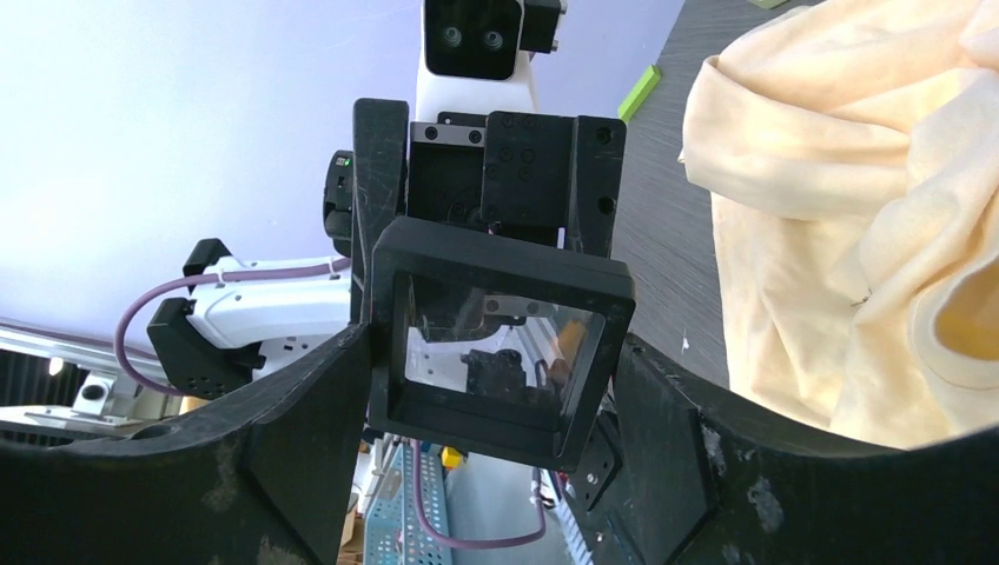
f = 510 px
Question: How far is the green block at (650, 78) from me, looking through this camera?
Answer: approximately 25.2 inches

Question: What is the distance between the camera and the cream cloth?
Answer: approximately 11.7 inches

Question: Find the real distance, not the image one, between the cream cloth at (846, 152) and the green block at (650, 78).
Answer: approximately 15.3 inches

